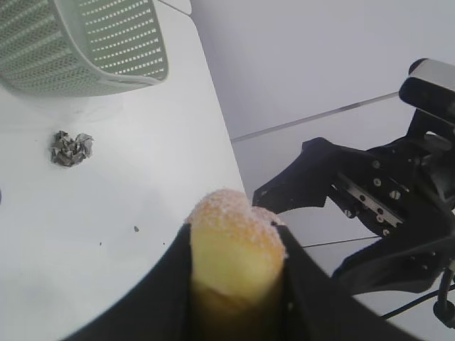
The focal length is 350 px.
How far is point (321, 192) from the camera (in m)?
0.253
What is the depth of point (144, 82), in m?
0.324
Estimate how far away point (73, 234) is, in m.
0.324
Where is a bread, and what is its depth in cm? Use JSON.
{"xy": [237, 249], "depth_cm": 9.2}
